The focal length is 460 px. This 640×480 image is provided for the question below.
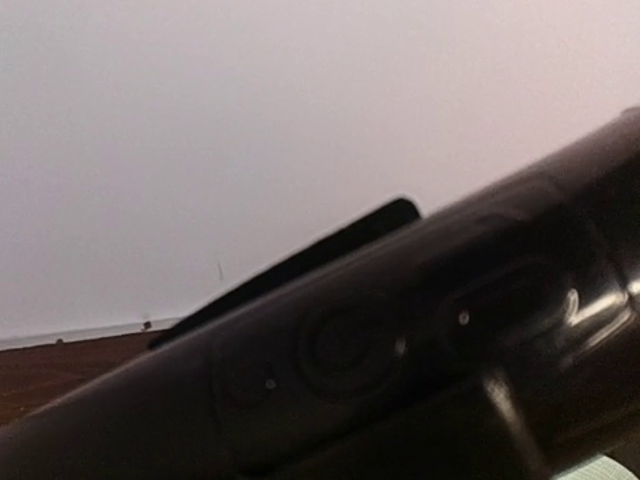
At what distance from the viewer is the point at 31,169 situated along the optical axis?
0.365 meters

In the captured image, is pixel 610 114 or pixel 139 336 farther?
pixel 610 114

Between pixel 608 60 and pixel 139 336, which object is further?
pixel 608 60

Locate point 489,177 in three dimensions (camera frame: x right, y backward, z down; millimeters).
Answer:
(193, -495, -73)

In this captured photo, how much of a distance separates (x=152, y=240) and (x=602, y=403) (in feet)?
1.432

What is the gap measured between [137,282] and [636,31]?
67.3 centimetres

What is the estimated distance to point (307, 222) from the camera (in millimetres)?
462

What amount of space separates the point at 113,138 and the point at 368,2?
26.1 cm

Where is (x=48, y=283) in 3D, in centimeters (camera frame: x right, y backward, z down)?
(-28.1, -41.5, 4.2)

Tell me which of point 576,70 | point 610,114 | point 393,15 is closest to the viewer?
point 393,15

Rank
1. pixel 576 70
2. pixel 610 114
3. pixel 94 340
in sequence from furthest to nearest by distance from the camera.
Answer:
pixel 610 114, pixel 576 70, pixel 94 340

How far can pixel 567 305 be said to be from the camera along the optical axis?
1.38 inches

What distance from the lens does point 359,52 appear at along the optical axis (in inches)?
15.77

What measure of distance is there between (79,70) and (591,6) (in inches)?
21.57

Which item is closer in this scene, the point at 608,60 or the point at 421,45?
the point at 421,45

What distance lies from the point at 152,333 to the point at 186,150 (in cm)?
18.6

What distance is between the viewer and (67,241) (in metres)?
0.403

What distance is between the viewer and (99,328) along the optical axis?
0.441 m

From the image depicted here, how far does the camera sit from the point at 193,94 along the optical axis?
14.98 inches

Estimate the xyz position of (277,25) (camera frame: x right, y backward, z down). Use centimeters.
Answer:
(-3.7, -37.2, -18.9)

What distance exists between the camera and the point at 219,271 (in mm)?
460

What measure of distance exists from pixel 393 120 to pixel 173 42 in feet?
0.722

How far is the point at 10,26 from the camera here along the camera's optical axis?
12.03 inches
